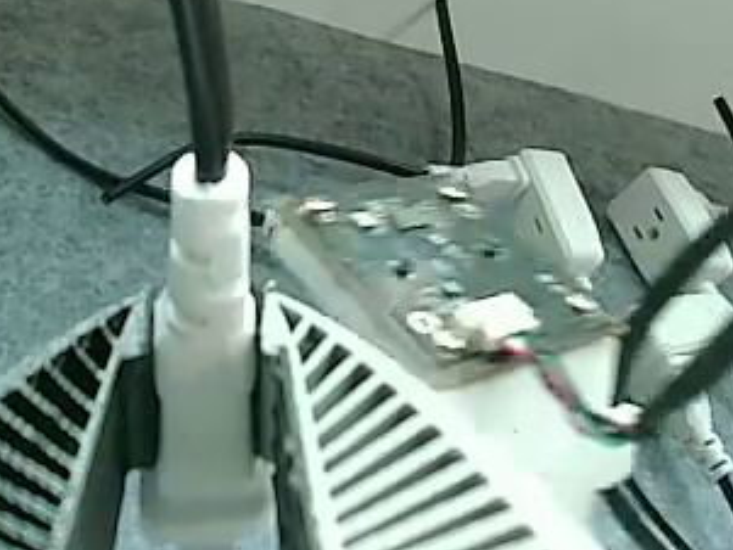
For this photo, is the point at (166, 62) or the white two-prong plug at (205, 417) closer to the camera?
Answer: white two-prong plug at (205, 417)
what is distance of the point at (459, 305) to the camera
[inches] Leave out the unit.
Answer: 5.9
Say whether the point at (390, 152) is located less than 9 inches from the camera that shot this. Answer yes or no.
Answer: no
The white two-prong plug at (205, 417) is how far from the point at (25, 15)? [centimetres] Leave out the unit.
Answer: 28.9
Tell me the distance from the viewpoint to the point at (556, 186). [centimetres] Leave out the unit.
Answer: 39.9
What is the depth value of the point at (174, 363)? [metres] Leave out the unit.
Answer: 0.127
